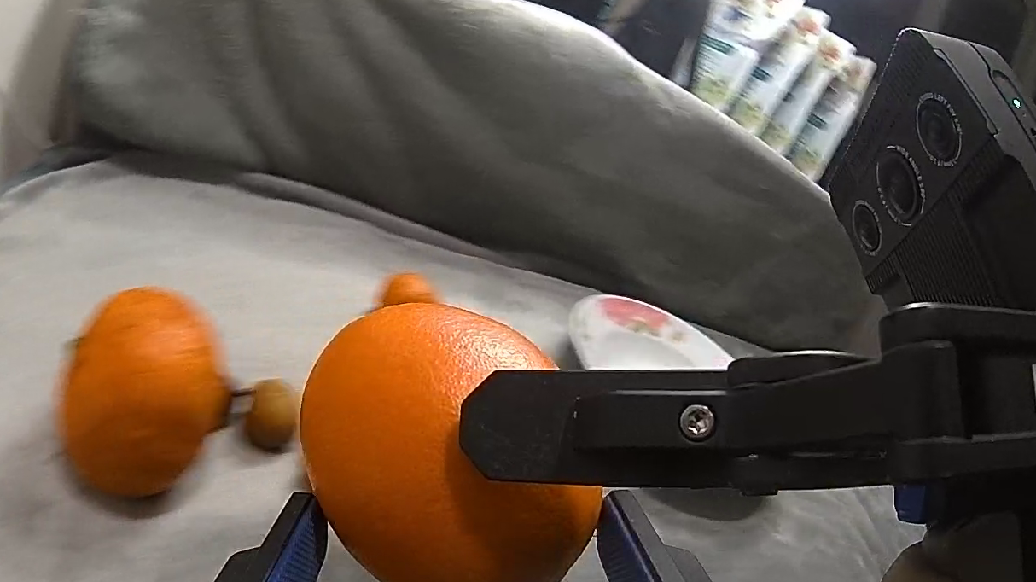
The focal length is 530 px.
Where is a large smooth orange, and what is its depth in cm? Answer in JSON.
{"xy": [405, 411], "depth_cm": 9.6}
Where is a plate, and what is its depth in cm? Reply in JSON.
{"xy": [644, 334], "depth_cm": 38.3}
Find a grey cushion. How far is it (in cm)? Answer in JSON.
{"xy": [388, 78], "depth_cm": 31.6}
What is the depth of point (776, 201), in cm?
41.9
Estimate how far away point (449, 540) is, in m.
0.091
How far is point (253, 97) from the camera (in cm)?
32.0
